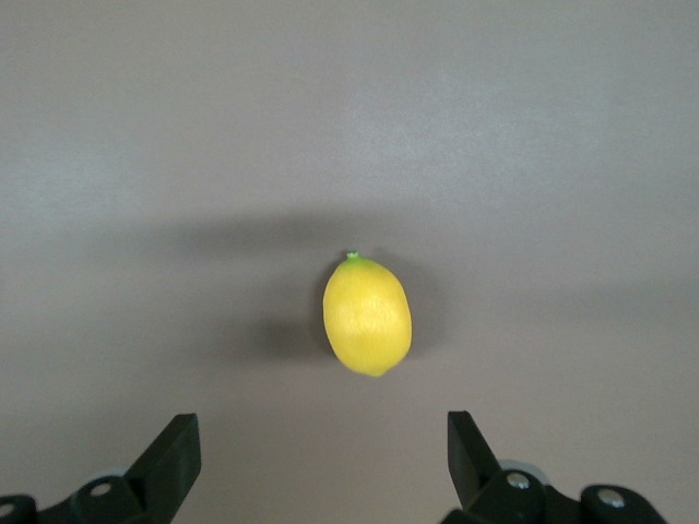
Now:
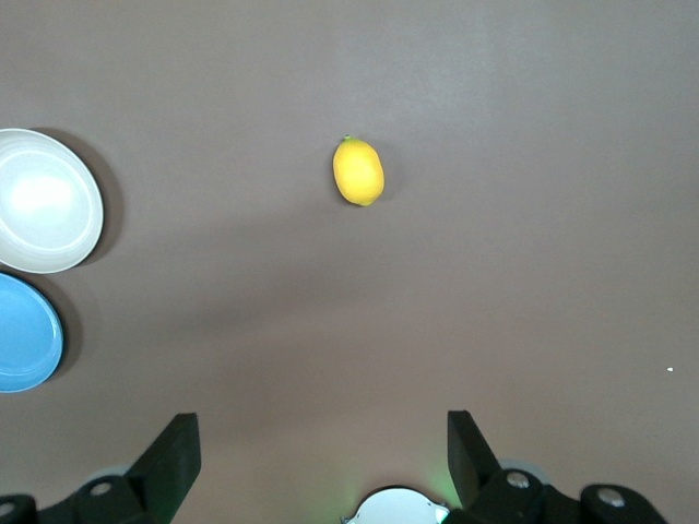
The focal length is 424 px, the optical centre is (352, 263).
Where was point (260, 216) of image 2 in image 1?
[189, 364]
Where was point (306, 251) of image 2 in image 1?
[261, 428]
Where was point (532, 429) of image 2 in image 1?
out of view
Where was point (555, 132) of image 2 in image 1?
out of view
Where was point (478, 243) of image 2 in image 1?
[558, 450]
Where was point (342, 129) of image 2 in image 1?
[342, 237]
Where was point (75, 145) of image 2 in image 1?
out of view
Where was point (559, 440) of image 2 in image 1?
out of view
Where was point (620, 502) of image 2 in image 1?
on the gripper
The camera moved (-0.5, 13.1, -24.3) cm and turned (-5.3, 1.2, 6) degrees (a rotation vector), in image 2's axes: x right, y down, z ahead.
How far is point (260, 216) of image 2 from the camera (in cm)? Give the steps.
In image 1: (189, 364)
Lens distortion: small
Corrected for the turn = (189, 364) rotated by (5.3, -1.2, -6) degrees = (191, 341)
Shift in y = 341 - 216 = 125 px
Pixels from centre = 341 - 263 = 78 px
Depth = (focal length * move down - pixels from centre * move ahead) / shift = (424 * 13.1 - 78 * (-24.3)) / 125 = (5554.4 - (-1895.4)) / 125 = 7449.8 / 125 = 59.6 cm
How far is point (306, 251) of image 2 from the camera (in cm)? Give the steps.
In image 1: (261, 428)
Lens distortion: small
Corrected for the turn = (261, 428) rotated by (5.3, -1.2, -6) degrees = (270, 394)
Shift in y = 394 - 251 = 143 px
Pixels from centre = 394 - 263 = 131 px
Depth = (focal length * move down - pixels from centre * move ahead) / shift = (424 * 13.1 - 131 * (-24.3)) / 143 = (5554.4 - (-3183.3)) / 143 = 8737.7 / 143 = 61.1 cm
